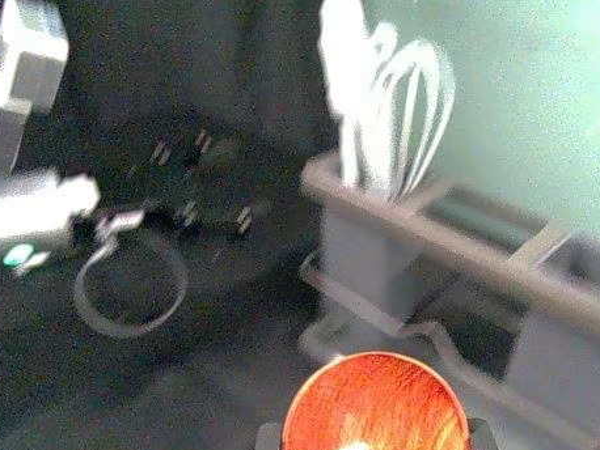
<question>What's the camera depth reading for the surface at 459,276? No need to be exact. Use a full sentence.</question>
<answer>In camera coordinates, the surface at 459,276 has a depth of 505 mm.</answer>
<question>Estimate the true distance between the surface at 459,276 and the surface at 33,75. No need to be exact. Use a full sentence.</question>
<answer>Taking depth into account, the surface at 459,276 and the surface at 33,75 are 394 mm apart.</answer>
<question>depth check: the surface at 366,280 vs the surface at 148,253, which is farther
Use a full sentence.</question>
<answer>In terms of distance to the camera, between the surface at 366,280 and the surface at 148,253 the larger belongs to the surface at 148,253.</answer>
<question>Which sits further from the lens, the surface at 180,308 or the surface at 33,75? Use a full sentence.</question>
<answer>Of the surface at 33,75 and the surface at 180,308, the one farther from the camera is the surface at 180,308.</answer>
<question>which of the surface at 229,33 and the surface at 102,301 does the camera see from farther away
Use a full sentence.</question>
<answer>Of the surface at 229,33 and the surface at 102,301, the more distant from the viewpoint is the surface at 229,33.</answer>
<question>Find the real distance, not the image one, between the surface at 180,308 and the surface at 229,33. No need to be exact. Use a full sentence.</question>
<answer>Going straight from the surface at 180,308 to the surface at 229,33 covers 559 mm.</answer>
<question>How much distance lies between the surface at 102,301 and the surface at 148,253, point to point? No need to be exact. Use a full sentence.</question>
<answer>The straight-line distance between the surface at 102,301 and the surface at 148,253 is 77 mm.</answer>
